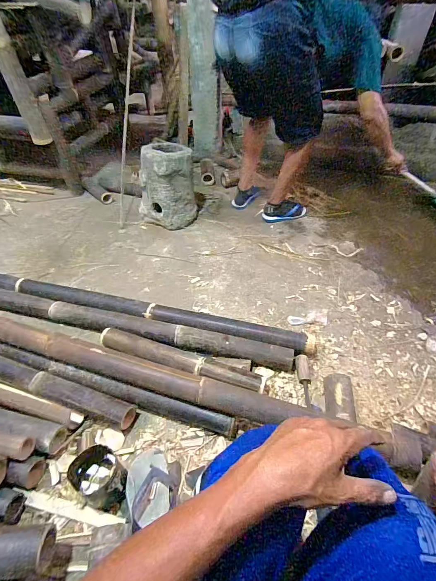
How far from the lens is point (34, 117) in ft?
4.75

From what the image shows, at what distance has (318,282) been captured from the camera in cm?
124.4

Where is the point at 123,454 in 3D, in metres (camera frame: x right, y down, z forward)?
(-0.245, 0.427, 0.793)

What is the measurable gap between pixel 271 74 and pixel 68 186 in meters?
1.21

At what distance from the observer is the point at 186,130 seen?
205.7cm

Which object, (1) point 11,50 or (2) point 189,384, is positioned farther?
(1) point 11,50

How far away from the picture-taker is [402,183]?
4.990 ft

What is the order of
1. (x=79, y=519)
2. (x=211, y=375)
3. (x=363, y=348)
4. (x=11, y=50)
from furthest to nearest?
(x=11, y=50)
(x=363, y=348)
(x=211, y=375)
(x=79, y=519)

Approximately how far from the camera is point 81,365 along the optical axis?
906 millimetres

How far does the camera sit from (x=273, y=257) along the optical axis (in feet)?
4.47

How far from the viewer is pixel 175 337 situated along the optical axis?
999 millimetres

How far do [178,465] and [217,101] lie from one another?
1.95m

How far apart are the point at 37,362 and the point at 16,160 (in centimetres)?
140.7

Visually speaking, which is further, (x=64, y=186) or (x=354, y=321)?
(x=64, y=186)

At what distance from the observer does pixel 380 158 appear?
150.8 centimetres

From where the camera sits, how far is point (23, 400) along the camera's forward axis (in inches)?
33.74

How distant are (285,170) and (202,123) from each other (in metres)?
0.81

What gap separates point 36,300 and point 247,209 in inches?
42.86

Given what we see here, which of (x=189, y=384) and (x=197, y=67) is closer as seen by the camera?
(x=189, y=384)

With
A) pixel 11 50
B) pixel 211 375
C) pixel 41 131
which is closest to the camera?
pixel 211 375

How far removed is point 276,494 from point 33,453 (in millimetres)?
709

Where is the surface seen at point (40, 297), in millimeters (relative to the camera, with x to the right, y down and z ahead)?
(-650, 29, 1137)

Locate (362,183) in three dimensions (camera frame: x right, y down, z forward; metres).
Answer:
(0.774, -0.567, 1.608)
